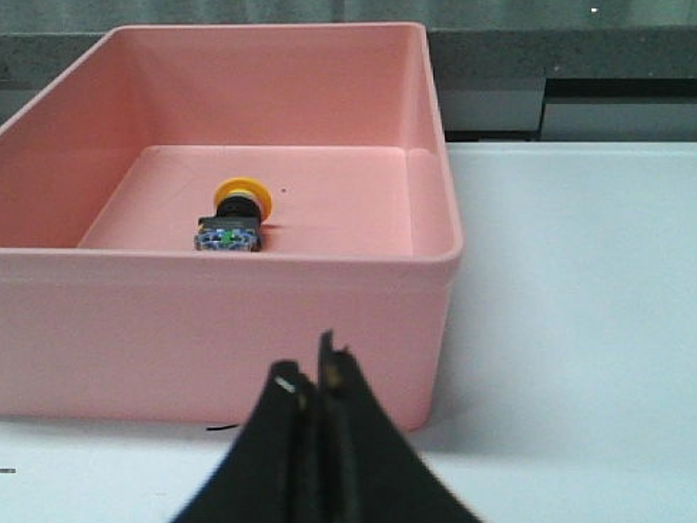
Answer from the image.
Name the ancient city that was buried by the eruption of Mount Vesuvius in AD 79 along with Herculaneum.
Pompeii was buried by that eruption along with Herculaneum.
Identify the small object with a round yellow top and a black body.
It is a push-button switch.
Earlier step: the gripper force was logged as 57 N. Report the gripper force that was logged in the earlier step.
The logged gripper force was 57 N.
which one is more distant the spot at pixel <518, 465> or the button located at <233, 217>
button located at <233, 217>
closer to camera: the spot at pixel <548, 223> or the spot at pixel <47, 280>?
spot at pixel <47, 280>
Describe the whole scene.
A pink open-topped bin stands on a white surface, with a small yellow-topped push-button switch lying inside it. Dark gripper fingers reach in from the bottom edge, and a grey speckled ledge runs along the back.
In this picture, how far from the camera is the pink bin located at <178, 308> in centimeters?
29.1
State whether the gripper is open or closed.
It looks closed.
